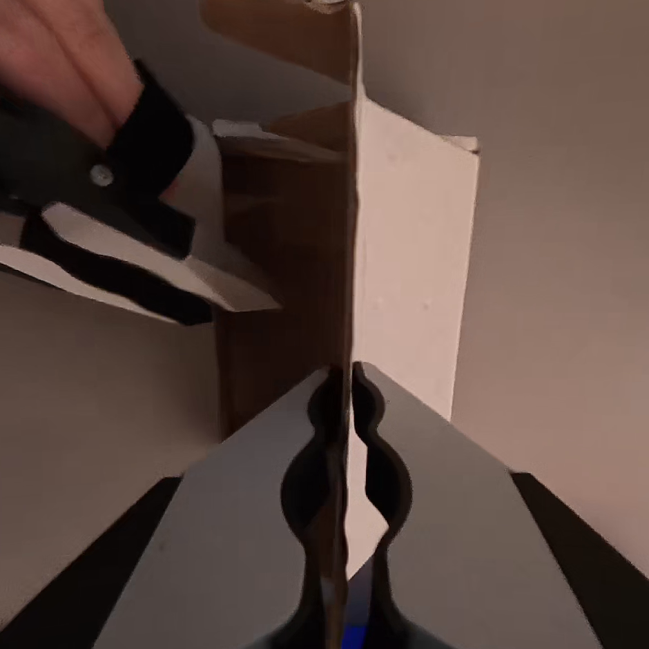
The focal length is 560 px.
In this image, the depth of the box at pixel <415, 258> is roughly 7.2 inches.
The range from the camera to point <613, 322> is 12.3 inches.
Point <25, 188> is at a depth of 6.4 inches.
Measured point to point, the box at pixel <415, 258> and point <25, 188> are 4.4 inches apart.
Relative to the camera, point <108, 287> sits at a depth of 9.2 inches.
